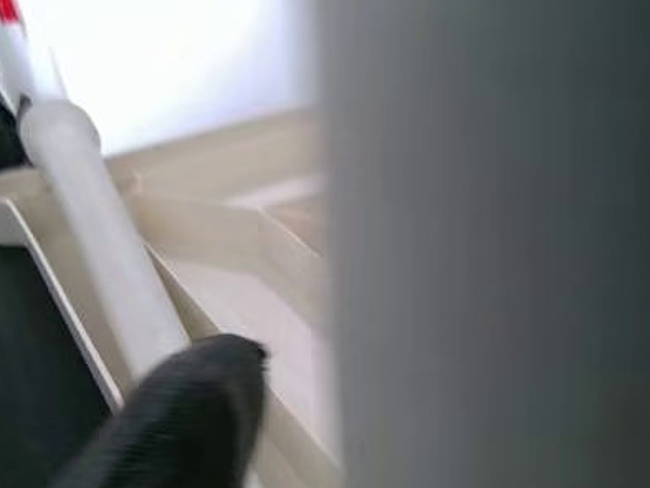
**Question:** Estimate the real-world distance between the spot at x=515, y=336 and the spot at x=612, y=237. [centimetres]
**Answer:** Approx. 2.3 centimetres

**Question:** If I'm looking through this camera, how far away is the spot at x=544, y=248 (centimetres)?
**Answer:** Approx. 8.7 centimetres

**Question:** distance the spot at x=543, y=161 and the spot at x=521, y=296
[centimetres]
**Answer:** Approx. 2.0 centimetres

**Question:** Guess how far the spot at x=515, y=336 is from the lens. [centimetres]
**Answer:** Approx. 9.5 centimetres

